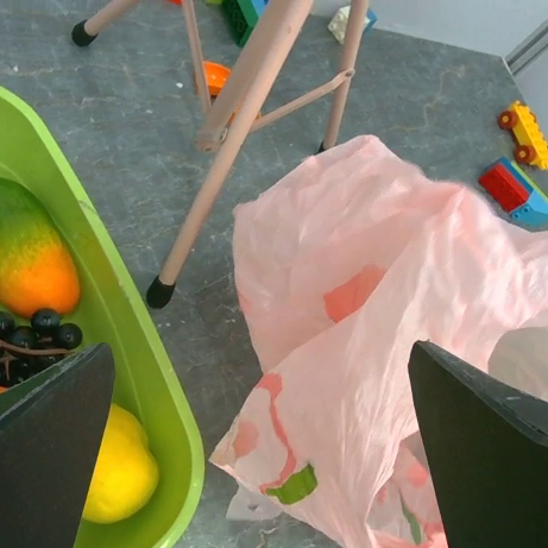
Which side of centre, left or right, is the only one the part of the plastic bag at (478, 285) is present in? right
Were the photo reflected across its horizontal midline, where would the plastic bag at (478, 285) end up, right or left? right
